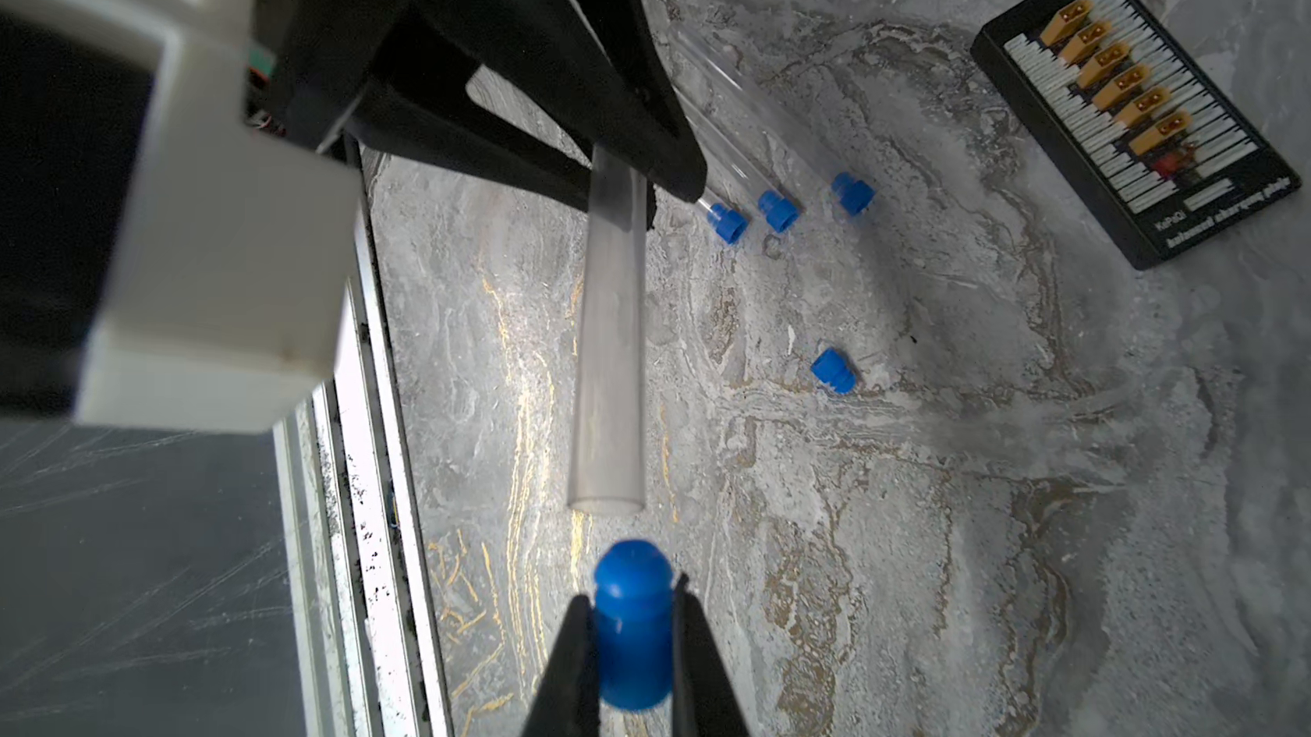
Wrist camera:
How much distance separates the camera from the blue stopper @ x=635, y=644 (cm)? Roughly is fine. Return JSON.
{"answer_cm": 8}
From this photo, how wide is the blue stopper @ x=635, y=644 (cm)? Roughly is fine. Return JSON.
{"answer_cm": 1}
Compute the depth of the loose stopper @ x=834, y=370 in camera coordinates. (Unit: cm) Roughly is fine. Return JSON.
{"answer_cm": 27}
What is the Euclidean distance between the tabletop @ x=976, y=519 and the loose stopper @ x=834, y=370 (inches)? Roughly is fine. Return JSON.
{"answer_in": 4}
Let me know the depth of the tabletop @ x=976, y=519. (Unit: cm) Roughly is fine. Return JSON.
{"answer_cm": 26}
